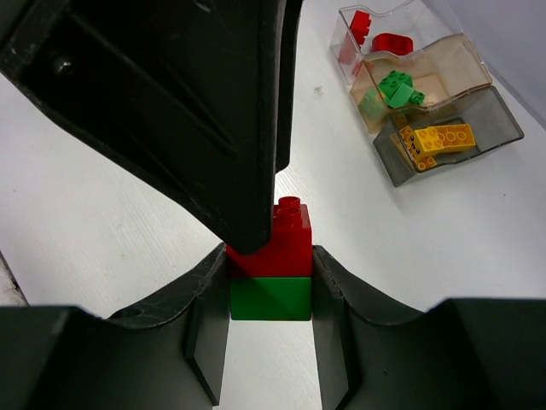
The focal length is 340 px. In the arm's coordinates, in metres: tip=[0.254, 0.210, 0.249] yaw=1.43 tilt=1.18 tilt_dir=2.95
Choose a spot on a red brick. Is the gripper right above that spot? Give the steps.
Red brick: pixel (286, 239)
Going straight down, the gripper lands at: (270, 250)
Gap right in the picture ≈ 0.003 m
Gap up in the picture ≈ -0.002 m
Picture right, in the arm's axes = (cos(yaw), sin(yaw)) = (cos(1.43), sin(1.43)) = (0.140, 0.990)
Picture up, in the arm's axes = (-sin(yaw), cos(yaw)) = (-0.990, 0.140)
Move = gap right · picture right + gap up · picture up = 0.003 · (0.140, 0.990) + (-0.002) · (-0.990, 0.140) = (0.002, 0.003) m
Goal = tip + move = (0.254, 0.210) + (0.002, 0.003) = (0.256, 0.213) m
Length of the move = √(0.002² + 0.003²) = 0.004 m
Lined up (within 0.02 m)? 0.004 < 0.02, so yes
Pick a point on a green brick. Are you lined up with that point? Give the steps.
Green brick: pixel (271, 296)
Going straight down, the gripper lands at: (270, 250)
Gap right in the picture ≈ -0.001 m
Gap up in the picture ≈ -0.020 m
Picture right, in the arm's axes = (cos(yaw), sin(yaw)) = (cos(1.43), sin(1.43)) = (0.140, 0.990)
Picture up, in the arm's axes = (-sin(yaw), cos(yaw)) = (-0.990, 0.140)
Move = gap right · picture right + gap up · picture up = -0.001 · (0.140, 0.990) + (-0.020) · (-0.990, 0.140) = (0.020, -0.004) m
Goal = tip + move = (0.254, 0.210) + (0.020, -0.004) = (0.274, 0.206) m
Length of the move = √(0.020² + (-0.004)²) = 0.02040 m
Lined up (within 0.02 m)? 0.02040 ≥ 0.02, so no
